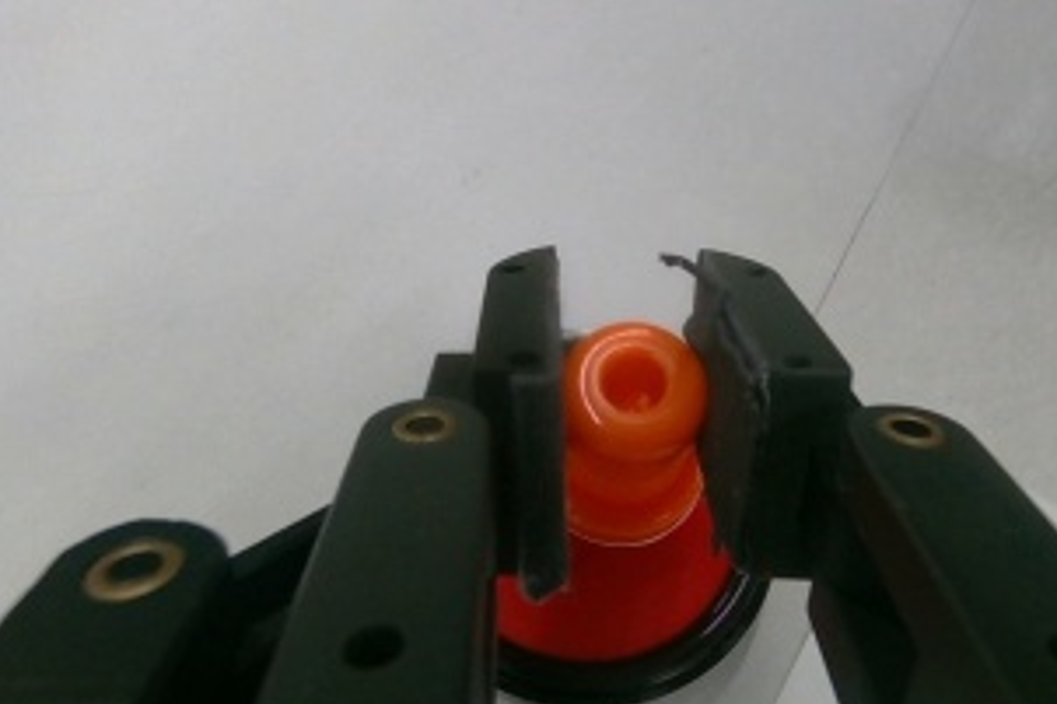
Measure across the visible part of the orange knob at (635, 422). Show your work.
Actual size ≈ 3.1 cm
Edge pixels: (635, 323), (635, 544)
Size in pixels = 544 − 323 = 221 px
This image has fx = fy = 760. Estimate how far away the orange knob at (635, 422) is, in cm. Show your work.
Distance from the camera = focal length × actual size ÷ size in pixels = 760 × 3.1 ÷ 221 = 10.7 cm
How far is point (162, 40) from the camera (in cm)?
19.6
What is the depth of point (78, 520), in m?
0.135
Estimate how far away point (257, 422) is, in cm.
14.7
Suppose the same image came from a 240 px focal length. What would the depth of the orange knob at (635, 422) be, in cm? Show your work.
Distance from the camera = focal length × actual size ÷ size in pixels = 240 × 3.1 ÷ 221 = 3.4 cm
